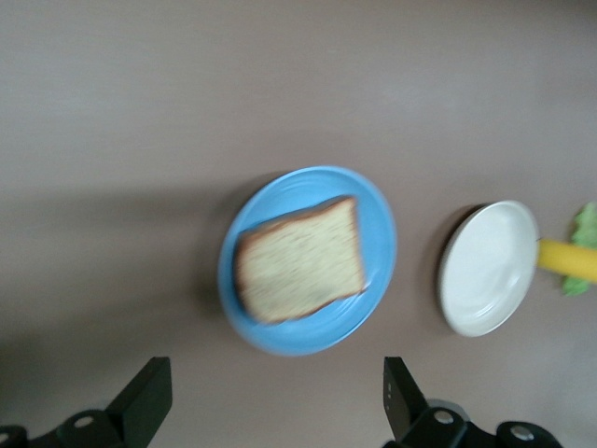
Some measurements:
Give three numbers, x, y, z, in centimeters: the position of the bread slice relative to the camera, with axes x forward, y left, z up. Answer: [35.5, 0.4, -3.5]
